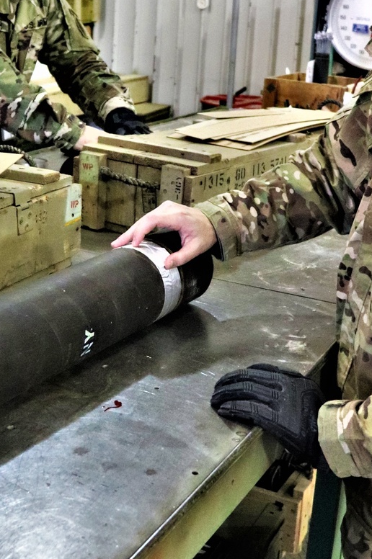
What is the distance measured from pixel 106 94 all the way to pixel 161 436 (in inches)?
72.7

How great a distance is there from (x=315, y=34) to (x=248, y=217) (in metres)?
2.97

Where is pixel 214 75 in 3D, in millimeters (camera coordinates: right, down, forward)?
(193, -1382, 5497)

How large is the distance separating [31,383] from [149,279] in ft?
1.18

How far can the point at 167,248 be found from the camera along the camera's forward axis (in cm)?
172

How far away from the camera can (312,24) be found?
5.05m

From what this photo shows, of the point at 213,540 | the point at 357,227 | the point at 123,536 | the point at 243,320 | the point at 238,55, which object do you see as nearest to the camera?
the point at 123,536

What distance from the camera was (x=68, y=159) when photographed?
262 cm

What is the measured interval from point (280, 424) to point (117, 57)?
190 inches

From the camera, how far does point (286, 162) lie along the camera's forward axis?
1.76 metres

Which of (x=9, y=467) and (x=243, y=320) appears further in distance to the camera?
(x=243, y=320)

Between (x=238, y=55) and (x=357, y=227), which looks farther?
(x=238, y=55)

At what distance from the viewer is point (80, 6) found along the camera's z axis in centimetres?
545

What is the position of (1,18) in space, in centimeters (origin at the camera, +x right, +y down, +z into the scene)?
(-60, -85, 262)

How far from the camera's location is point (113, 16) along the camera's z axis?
226 inches

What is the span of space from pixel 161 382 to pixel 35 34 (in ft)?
5.60

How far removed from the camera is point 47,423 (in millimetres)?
1361

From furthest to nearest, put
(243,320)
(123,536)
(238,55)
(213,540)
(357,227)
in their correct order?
(238,55) > (213,540) > (243,320) > (357,227) > (123,536)

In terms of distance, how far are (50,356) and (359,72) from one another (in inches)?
136

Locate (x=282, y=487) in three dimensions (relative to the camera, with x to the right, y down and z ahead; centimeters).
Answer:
(27, 58, 240)

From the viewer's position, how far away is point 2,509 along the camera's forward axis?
1146 millimetres

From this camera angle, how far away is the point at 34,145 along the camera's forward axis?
2.84 m
